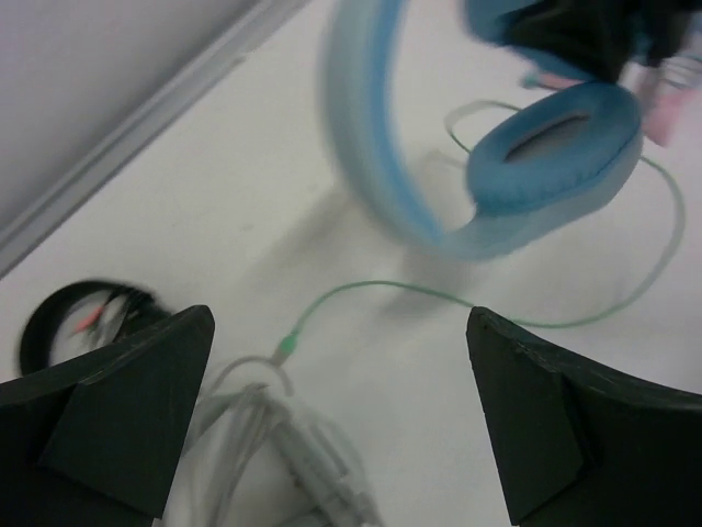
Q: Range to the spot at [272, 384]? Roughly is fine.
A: 46 cm
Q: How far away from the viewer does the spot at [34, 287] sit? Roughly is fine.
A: 48 cm
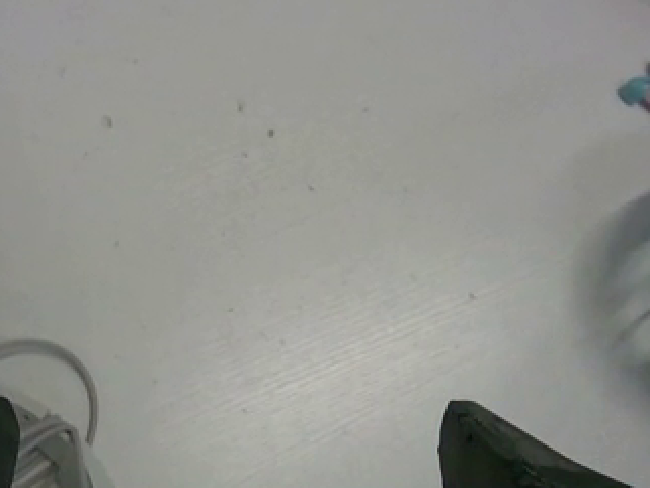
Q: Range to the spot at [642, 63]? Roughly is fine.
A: 63 cm
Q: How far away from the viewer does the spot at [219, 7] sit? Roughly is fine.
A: 56 cm
